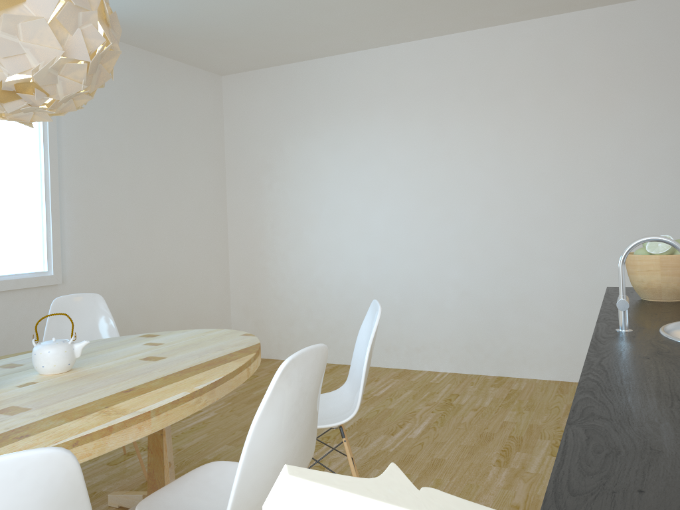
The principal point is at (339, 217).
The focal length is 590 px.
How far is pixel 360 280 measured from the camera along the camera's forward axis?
5050mm

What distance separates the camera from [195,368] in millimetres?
2089

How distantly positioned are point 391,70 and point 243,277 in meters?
2.34

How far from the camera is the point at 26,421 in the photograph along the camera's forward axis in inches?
61.7

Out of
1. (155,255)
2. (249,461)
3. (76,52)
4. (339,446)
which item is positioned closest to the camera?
(249,461)

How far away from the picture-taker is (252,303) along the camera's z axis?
18.2 ft

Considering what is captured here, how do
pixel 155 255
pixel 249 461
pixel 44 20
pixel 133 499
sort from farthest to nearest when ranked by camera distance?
1. pixel 155 255
2. pixel 133 499
3. pixel 44 20
4. pixel 249 461

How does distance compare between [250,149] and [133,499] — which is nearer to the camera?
[133,499]

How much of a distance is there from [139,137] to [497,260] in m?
2.98

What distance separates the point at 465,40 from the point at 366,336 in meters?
2.99

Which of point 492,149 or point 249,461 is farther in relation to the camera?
point 492,149

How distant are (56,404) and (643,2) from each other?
4.29 metres

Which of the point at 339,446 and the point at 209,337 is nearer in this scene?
the point at 209,337

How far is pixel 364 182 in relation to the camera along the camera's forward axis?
5.03m

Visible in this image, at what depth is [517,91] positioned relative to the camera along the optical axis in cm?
447

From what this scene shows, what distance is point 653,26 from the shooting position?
4060 millimetres

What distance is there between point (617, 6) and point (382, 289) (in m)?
2.77

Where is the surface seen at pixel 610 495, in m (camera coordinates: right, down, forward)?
(0.26, 0.26, 0.56)

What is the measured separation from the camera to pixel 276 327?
5.43 meters

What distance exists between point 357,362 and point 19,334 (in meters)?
2.40

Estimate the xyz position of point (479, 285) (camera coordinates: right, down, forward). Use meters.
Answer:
(1.09, 0.53, 4.60)

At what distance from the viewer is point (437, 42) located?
15.5 ft

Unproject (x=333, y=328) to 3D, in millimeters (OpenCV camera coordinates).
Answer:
(-55, 971, 5167)
